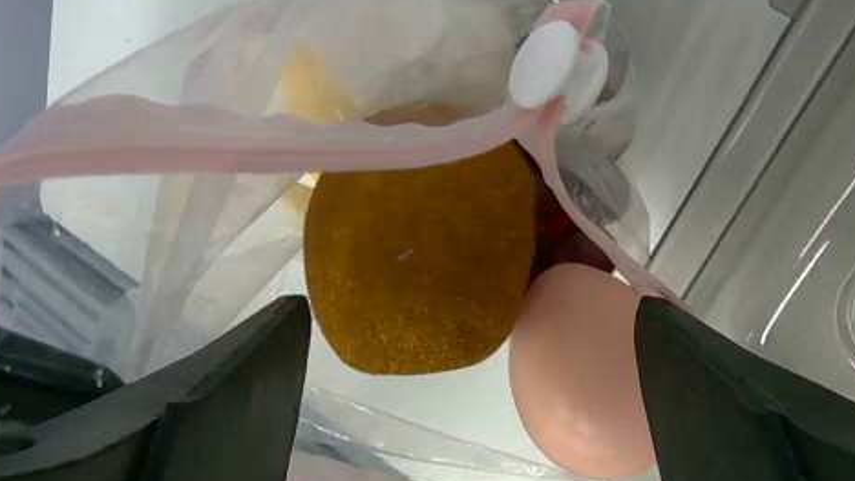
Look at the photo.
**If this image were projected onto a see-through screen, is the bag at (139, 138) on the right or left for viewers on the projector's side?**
left

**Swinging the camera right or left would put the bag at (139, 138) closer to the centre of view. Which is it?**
left

